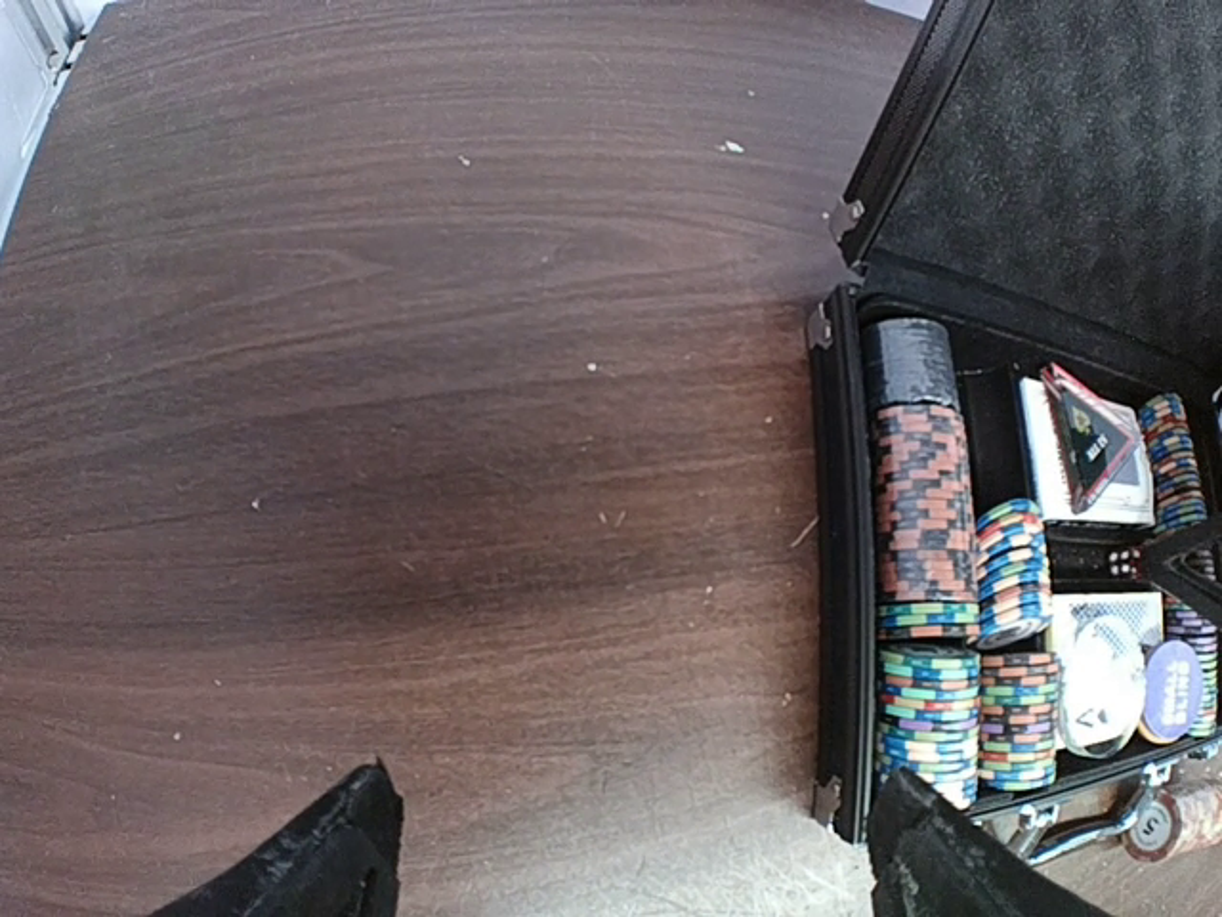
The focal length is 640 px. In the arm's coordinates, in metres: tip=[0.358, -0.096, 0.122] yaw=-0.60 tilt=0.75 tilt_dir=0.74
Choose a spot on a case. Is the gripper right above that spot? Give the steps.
Case: pixel (1033, 201)
Spot straight below the gripper: (562, 738)
Gap right in the image ≈ 0.173 m
Gap up in the image ≈ 0.192 m
Image right, in the arm's axes = (cos(yaw), sin(yaw)) = (cos(-0.60), sin(-0.60)) = (0.825, -0.565)
Image up, in the arm's axes = (-sin(yaw), cos(yaw)) = (0.565, 0.825)
Move = gap right × image right + gap up × image up = 0.173 × (0.825, -0.565) + 0.192 × (0.565, 0.825) = (0.251, 0.061) m
New position = tip + move = (0.358, -0.096) + (0.251, 0.061) = (0.609, -0.035) m
Distance to move = √(0.251² + 0.061²) = 0.258 m
Lined up (within 0.02 m)? 0.258 ≥ 0.02, so no
